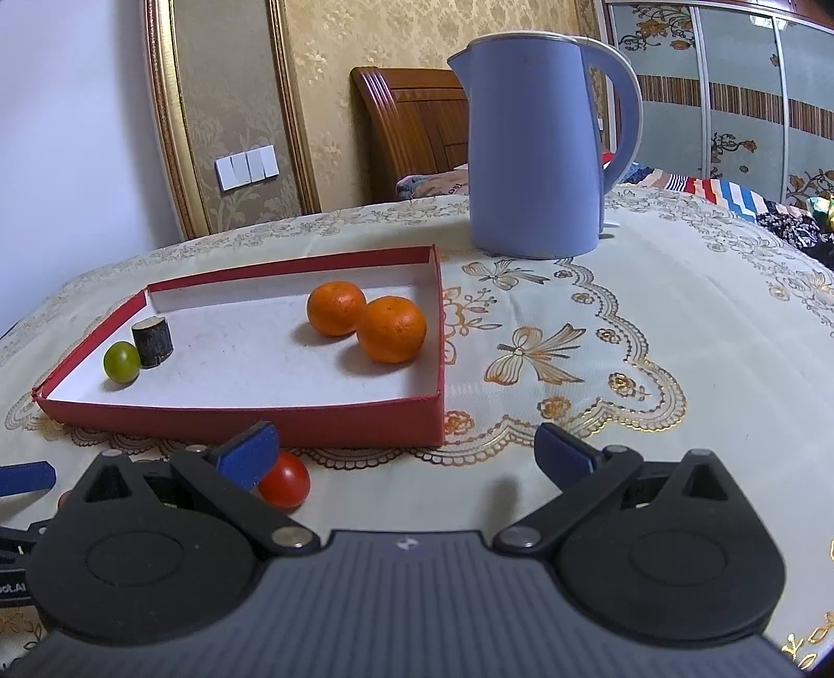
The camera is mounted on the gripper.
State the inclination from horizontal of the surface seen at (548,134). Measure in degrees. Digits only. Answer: 83
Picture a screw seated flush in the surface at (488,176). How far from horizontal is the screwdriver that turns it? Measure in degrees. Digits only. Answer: 7
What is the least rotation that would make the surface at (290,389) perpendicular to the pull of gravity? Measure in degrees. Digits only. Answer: 1
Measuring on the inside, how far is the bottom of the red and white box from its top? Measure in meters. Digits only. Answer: 0.032
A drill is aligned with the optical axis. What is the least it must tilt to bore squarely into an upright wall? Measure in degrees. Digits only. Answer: 33
